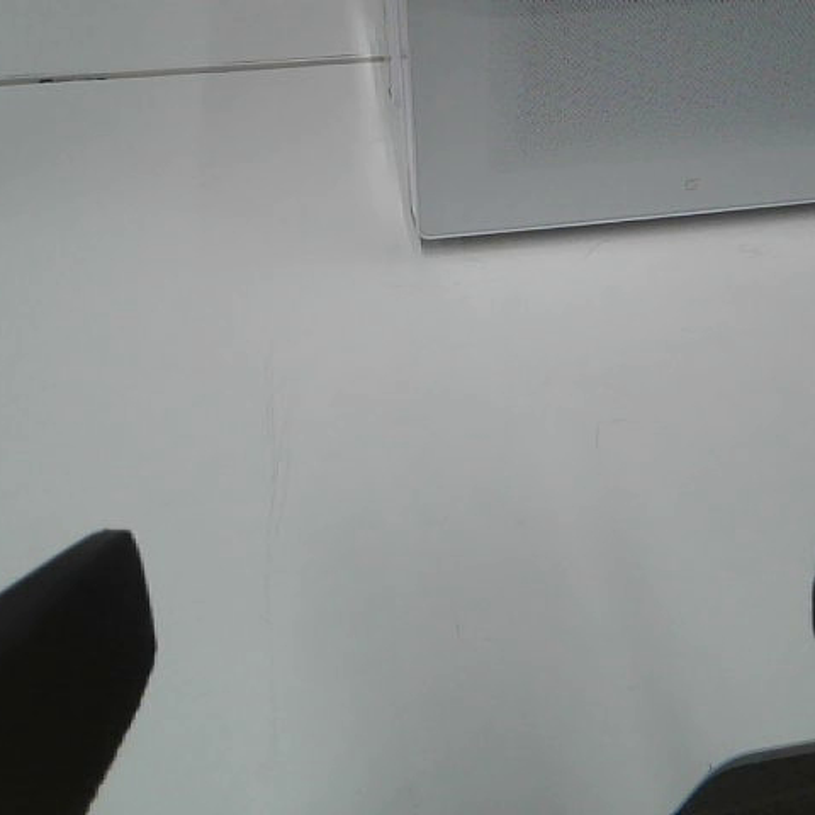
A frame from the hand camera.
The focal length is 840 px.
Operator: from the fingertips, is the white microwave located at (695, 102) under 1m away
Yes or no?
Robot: yes
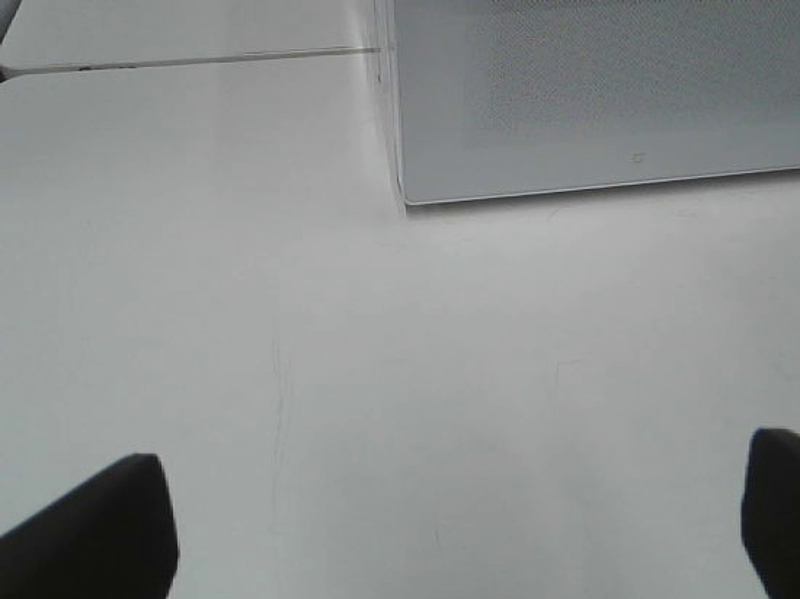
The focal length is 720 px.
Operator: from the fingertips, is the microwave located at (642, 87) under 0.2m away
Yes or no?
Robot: no
